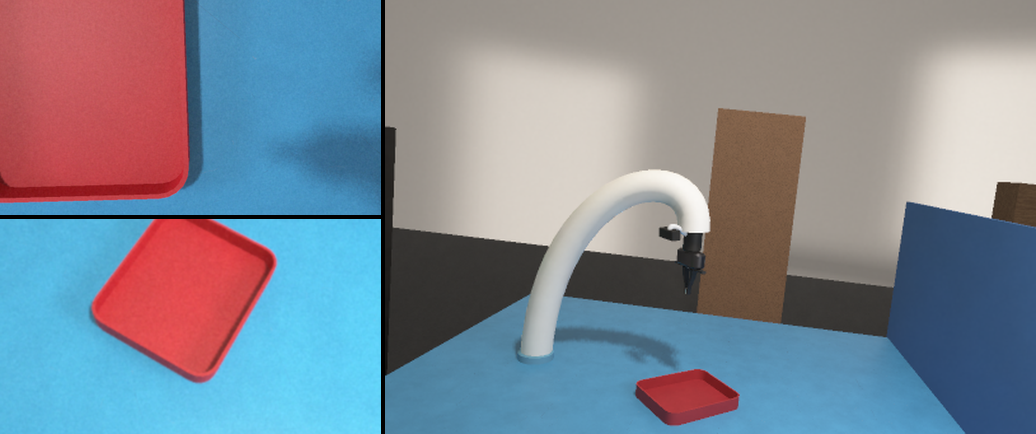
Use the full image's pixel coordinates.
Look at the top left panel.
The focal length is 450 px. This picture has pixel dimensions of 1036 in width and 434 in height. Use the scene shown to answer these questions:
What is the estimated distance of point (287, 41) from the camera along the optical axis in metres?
0.35

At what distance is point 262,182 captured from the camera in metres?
0.37

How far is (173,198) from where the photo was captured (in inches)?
14.79

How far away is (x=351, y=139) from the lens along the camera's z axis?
0.36m

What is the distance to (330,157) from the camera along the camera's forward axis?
0.37 m

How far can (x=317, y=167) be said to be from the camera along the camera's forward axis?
14.48 inches

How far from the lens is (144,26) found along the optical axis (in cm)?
35.1

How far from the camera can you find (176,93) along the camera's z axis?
359mm
